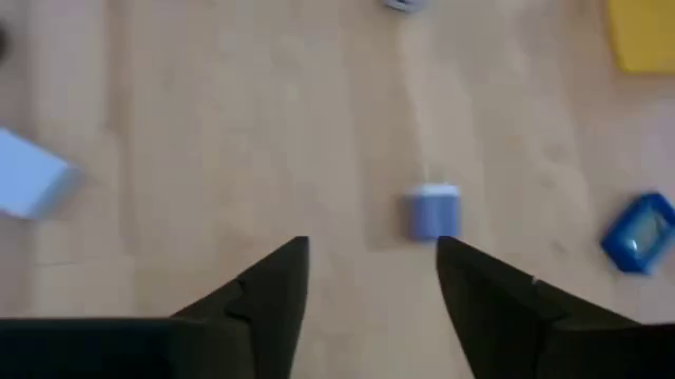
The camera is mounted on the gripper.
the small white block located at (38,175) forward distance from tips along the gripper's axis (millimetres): 73
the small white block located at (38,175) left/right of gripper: left
